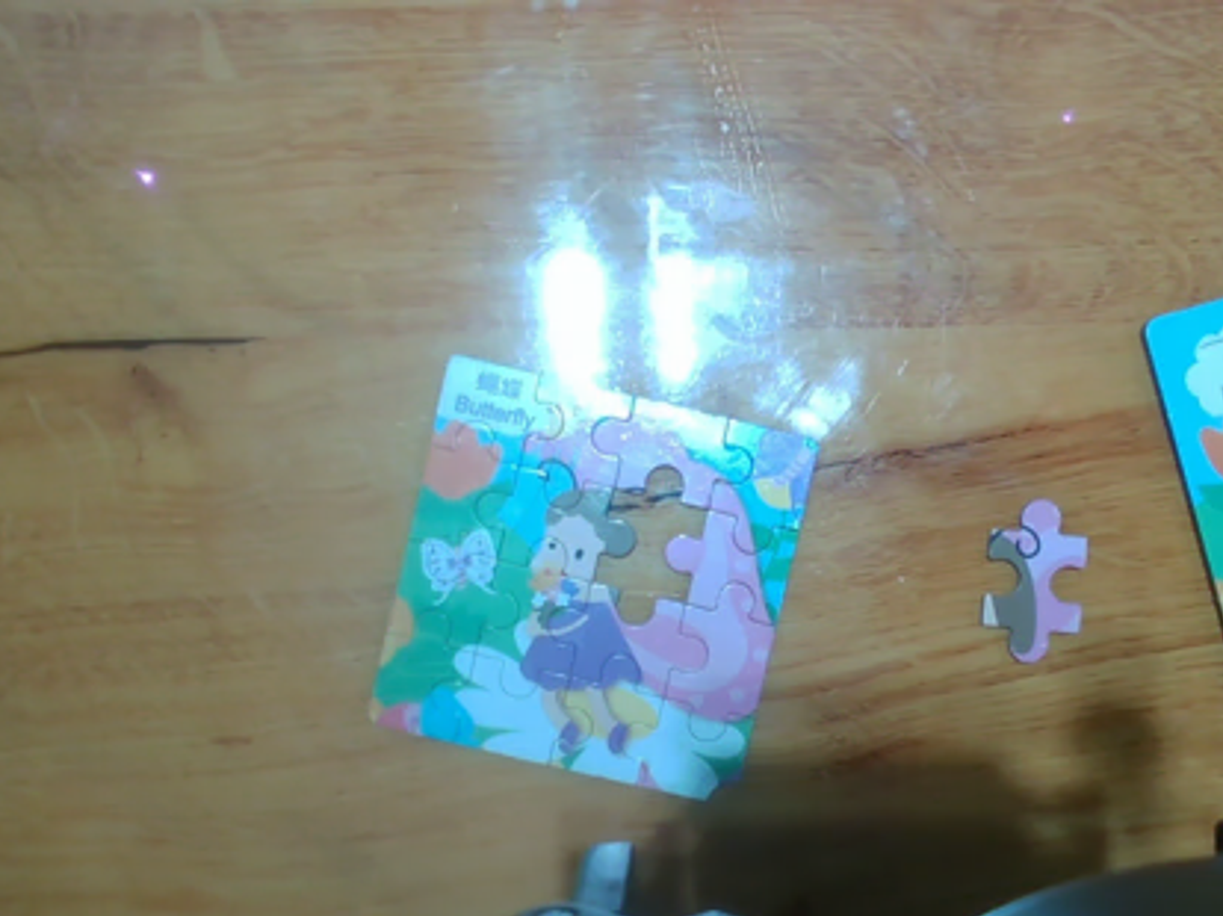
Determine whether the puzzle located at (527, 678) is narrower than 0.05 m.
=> nope
